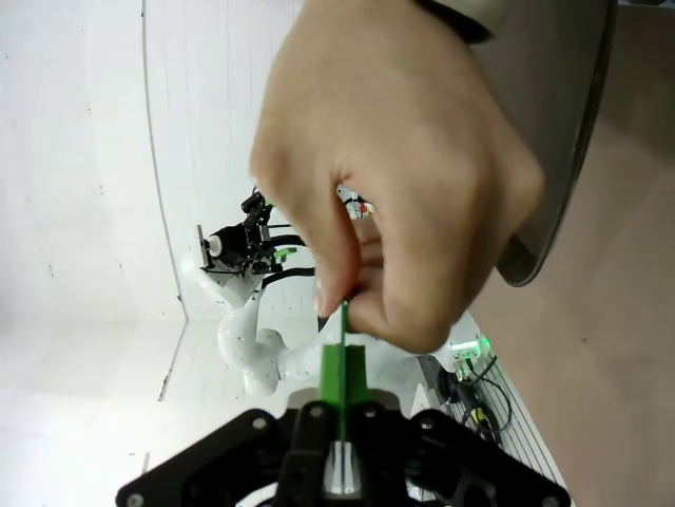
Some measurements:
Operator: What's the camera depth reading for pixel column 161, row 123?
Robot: 9.2 ft
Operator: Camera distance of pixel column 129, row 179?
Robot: 9.8 ft
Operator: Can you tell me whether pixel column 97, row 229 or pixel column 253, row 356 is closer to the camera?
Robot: pixel column 253, row 356
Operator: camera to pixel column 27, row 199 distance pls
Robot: 9.3 ft
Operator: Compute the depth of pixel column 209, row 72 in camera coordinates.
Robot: 8.7 ft
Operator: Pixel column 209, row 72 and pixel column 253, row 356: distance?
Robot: 8.4 ft
